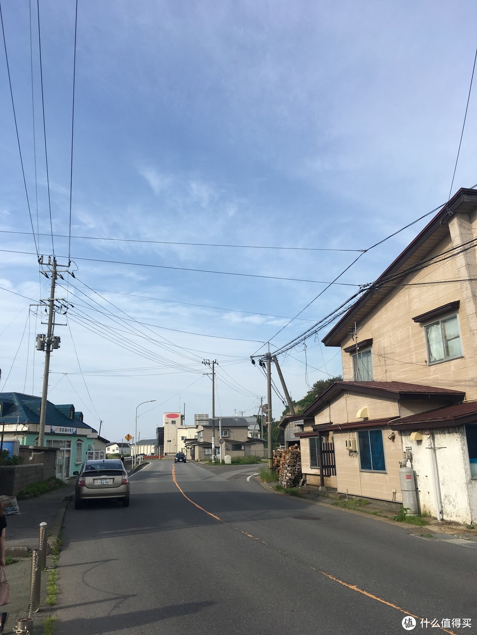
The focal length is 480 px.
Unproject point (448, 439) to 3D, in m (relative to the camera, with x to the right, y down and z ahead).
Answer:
(5.55, 3.23, 12.65)

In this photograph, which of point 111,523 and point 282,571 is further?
point 111,523

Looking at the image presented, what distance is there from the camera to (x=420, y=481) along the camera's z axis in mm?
13727

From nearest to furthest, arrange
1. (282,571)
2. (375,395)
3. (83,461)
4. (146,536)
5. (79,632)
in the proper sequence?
(79,632) < (282,571) < (146,536) < (375,395) < (83,461)

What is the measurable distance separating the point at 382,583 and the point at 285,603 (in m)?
1.73

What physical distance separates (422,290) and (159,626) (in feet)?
48.5

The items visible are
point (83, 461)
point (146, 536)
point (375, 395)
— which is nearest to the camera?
point (146, 536)

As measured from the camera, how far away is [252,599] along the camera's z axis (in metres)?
6.14

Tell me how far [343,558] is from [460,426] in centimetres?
566

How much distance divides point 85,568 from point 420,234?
1445cm

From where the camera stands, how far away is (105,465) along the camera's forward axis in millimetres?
16734

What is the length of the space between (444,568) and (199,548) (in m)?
4.40

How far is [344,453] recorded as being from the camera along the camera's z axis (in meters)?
18.6

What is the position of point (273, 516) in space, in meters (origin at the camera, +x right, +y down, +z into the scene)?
(1.00, 5.78, 13.89)

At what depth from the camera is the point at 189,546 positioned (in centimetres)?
957

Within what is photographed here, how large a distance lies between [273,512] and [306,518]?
159cm

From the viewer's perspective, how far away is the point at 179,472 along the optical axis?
39250 millimetres

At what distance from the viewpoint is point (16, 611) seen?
5848mm

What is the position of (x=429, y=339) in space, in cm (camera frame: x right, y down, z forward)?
(667, 78, 1669)

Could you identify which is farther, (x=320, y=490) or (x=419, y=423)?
(x=320, y=490)

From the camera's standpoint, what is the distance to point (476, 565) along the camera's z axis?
8.10 m

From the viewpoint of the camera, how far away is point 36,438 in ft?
97.9

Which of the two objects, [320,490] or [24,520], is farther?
[320,490]
